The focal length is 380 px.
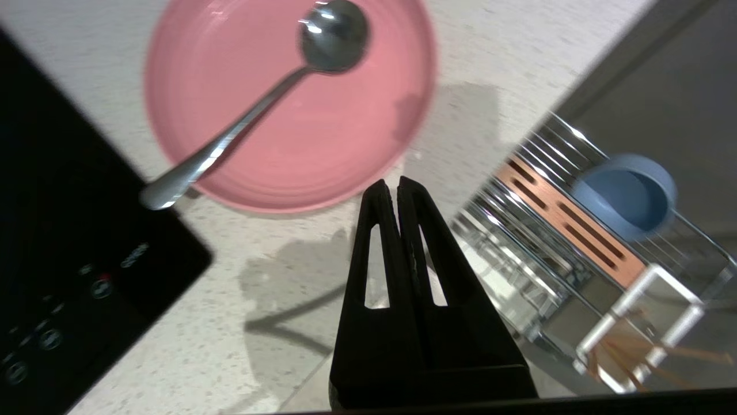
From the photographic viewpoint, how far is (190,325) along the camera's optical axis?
0.851ft

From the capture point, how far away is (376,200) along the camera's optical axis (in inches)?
4.83

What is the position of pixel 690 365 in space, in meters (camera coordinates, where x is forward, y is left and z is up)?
(0.479, -0.422, -0.198)

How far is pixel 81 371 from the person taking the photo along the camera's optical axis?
253 mm

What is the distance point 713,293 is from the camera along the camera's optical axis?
1.675 feet

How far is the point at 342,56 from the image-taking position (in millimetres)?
261

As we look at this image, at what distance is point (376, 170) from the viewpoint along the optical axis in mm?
244

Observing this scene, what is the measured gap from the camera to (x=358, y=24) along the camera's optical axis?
0.848ft

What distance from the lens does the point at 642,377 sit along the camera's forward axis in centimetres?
51.0

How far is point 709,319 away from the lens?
19.41 inches

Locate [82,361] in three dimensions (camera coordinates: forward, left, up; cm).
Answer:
(25.4, 19.1, -10.1)

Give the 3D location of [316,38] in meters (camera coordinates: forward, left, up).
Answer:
(0.259, 0.033, 0.120)
